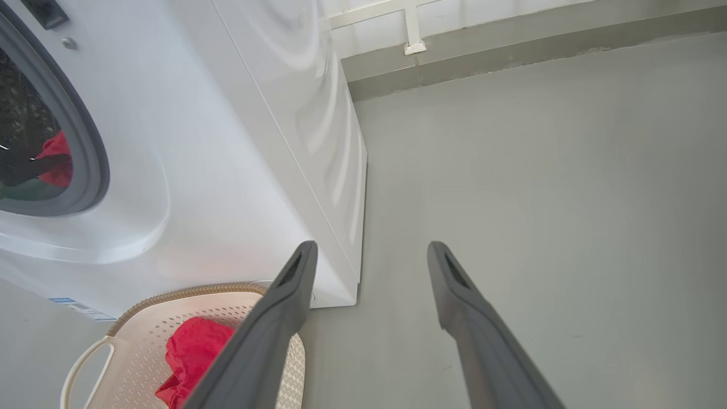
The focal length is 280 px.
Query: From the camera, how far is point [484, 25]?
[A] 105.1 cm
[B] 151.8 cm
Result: A
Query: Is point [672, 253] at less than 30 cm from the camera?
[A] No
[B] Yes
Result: A
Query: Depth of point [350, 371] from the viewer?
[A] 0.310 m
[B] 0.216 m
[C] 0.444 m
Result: C
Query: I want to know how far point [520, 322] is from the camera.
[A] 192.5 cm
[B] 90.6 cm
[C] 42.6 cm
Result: C
